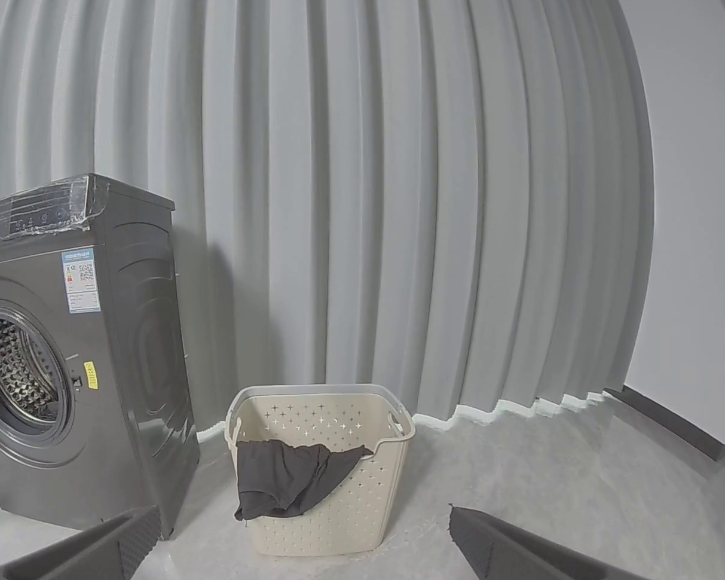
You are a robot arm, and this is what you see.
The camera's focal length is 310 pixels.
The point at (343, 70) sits 97.4 cm from the camera.
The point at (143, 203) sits 58.8 cm from the camera.
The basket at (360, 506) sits 55.5 cm from the camera.
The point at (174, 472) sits 61.9 cm from the camera.
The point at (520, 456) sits 103.7 cm from the camera.
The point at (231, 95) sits 88.4 cm from the camera.
